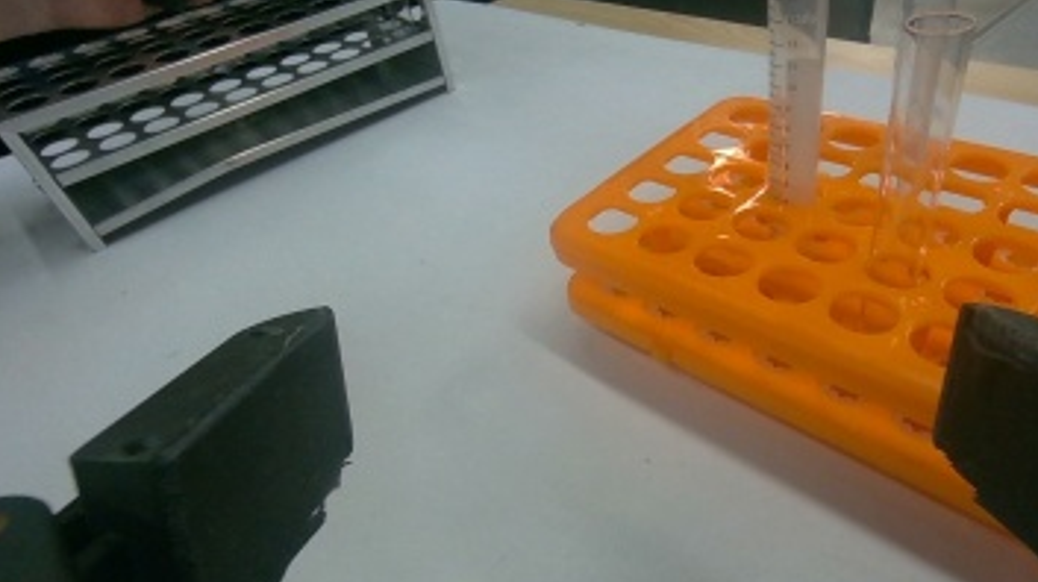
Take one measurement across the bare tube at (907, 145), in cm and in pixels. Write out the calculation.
Physical size ≈ 1.5 cm
Edges: (886, 142), (946, 153)
Apparent size = √((946 - 886)² + (153 - 142)²) = 61 px
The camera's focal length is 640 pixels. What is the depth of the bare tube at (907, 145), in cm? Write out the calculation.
Distance = focal length × physical size / apparent size = 640 × 1.5 / 61 = 15.7 cm
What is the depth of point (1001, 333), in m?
0.079
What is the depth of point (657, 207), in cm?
22.4
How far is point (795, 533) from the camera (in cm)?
18.1
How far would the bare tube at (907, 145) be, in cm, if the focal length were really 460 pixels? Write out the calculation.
Distance = focal length × physical size / apparent size = 460 × 1.5 / 61 = 11.3 cm
